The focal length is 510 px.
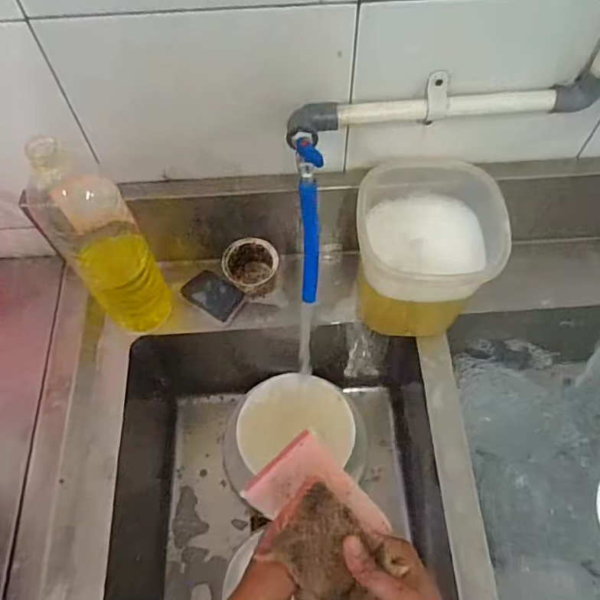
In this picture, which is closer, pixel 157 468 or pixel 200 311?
pixel 200 311

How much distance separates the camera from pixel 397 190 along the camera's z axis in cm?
65.0

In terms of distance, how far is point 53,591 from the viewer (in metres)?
0.558

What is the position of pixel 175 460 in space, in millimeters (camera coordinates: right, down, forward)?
(-207, 267, 857)

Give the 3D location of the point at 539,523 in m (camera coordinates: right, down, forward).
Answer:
(0.300, 0.279, 0.643)

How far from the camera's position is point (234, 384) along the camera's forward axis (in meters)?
0.926

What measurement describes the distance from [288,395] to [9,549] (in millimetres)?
395

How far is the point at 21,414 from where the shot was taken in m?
0.671

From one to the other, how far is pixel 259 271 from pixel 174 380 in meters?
0.273

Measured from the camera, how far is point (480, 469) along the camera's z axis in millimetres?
676

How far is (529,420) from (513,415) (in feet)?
0.068

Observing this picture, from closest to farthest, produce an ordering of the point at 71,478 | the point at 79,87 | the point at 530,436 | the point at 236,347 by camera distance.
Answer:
the point at 79,87, the point at 71,478, the point at 530,436, the point at 236,347

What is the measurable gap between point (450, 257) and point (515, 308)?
202mm

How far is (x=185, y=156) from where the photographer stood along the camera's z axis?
0.640m

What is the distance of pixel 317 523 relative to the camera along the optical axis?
1.424 feet

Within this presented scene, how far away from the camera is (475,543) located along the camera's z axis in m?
0.577

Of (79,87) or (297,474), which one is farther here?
(79,87)

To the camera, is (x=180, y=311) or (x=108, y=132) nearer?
(x=108, y=132)

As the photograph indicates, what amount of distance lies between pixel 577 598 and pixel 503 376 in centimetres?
27.6

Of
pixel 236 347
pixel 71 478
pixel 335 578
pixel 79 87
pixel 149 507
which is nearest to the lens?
pixel 335 578

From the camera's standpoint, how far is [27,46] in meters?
0.483

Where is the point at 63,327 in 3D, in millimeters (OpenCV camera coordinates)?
(-320, 38, 698)

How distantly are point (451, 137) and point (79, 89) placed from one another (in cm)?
47.9
